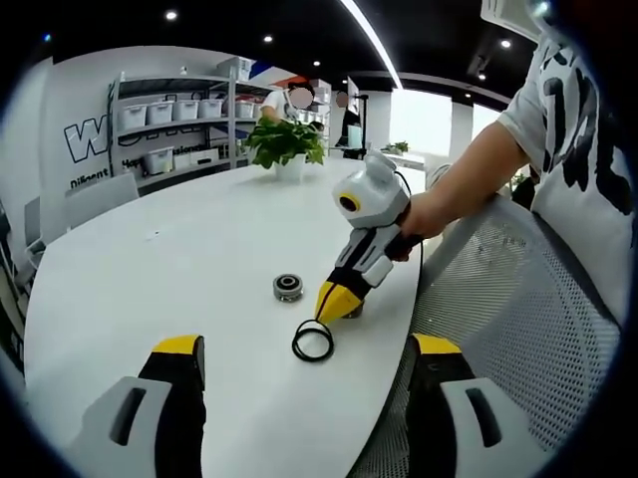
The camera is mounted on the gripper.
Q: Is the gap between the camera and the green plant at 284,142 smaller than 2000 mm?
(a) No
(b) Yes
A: b
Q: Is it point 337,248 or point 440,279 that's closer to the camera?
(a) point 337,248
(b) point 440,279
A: b
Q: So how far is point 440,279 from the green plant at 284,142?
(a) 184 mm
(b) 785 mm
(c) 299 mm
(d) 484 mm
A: b
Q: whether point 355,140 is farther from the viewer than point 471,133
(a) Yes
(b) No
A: b
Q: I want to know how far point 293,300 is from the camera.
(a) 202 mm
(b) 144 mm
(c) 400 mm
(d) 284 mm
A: d
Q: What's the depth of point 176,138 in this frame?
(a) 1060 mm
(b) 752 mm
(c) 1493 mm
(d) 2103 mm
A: d
